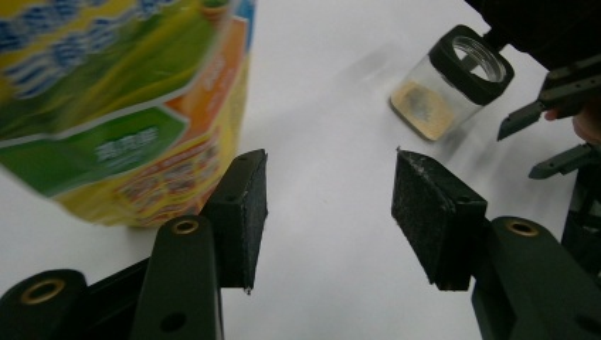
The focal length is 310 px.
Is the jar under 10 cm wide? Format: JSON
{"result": true}

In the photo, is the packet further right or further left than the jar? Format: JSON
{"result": "left"}

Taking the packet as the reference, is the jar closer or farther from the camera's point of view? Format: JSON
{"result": "farther"}

